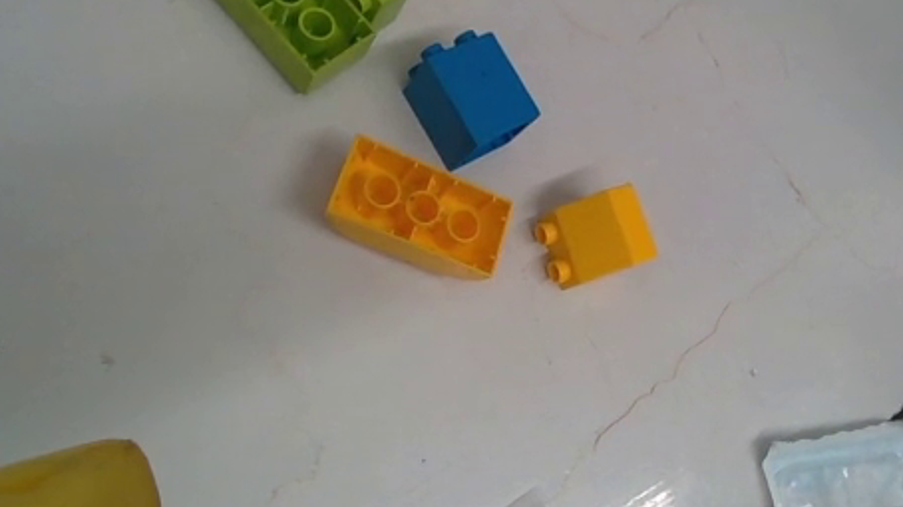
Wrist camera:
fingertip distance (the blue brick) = 20.8 cm
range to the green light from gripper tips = not in the image
